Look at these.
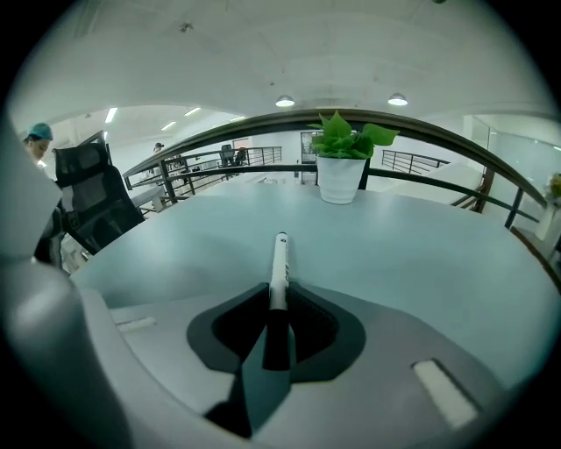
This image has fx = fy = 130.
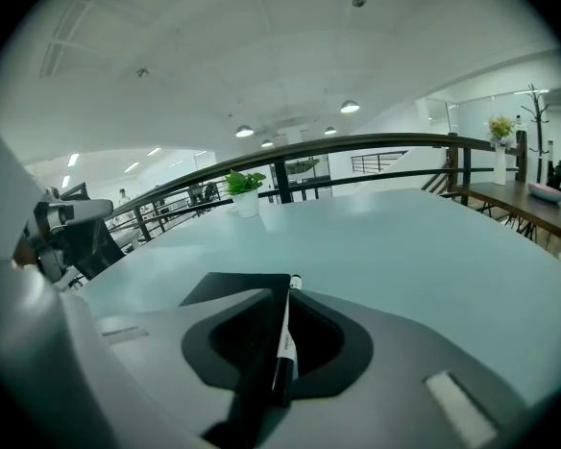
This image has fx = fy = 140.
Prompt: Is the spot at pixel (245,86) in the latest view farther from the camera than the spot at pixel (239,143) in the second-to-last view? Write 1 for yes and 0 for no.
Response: 0

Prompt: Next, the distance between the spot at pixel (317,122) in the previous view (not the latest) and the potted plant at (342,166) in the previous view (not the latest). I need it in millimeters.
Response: 348mm

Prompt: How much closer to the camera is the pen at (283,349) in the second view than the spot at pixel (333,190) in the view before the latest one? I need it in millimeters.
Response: 161mm

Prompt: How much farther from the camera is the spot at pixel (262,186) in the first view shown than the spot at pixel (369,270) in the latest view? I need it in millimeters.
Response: 245mm

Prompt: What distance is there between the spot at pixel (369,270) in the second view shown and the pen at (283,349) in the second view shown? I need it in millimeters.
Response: 156mm

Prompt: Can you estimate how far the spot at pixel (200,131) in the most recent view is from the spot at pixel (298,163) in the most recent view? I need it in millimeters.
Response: 4946mm

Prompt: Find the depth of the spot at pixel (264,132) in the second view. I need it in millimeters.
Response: 5698mm

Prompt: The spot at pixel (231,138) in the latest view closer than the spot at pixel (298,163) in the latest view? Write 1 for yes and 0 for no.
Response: 1

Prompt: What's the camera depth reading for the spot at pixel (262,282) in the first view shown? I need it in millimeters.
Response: 130mm

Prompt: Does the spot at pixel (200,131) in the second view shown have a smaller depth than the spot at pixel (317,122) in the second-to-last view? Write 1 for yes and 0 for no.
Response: 0

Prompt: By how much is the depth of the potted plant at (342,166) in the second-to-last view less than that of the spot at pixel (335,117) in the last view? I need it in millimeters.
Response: 4927mm

